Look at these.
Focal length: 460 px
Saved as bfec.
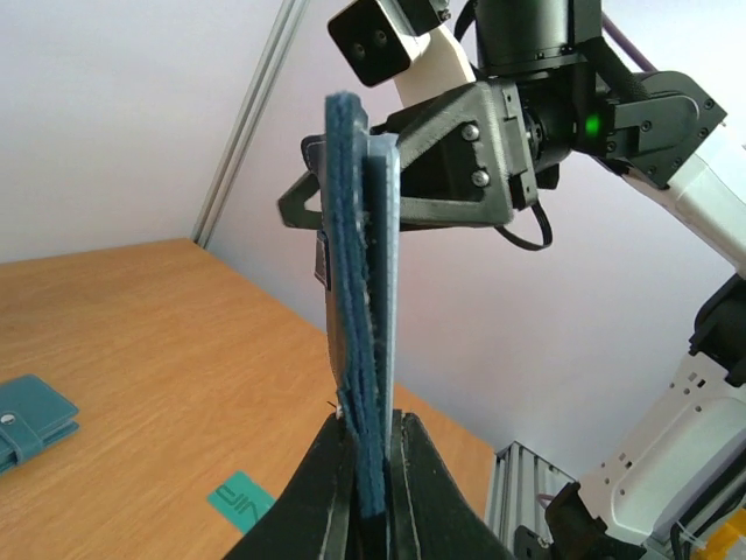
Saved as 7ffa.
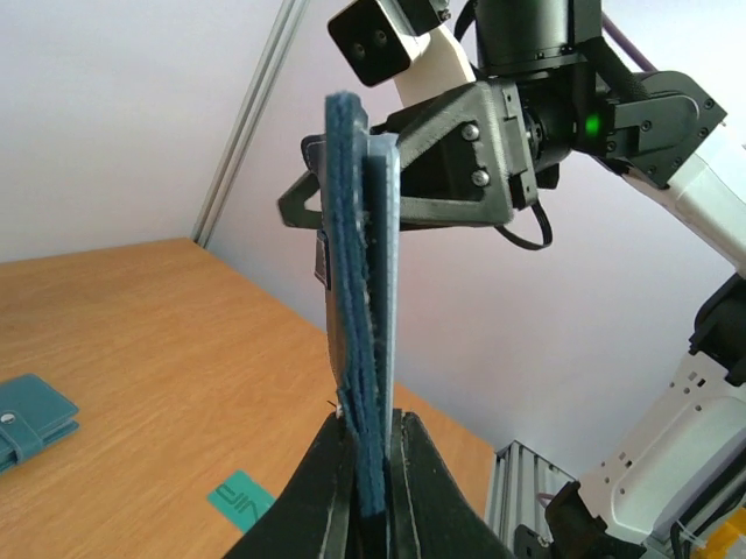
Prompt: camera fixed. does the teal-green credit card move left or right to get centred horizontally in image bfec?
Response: Right.

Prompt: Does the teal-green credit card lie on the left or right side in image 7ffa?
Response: Left.

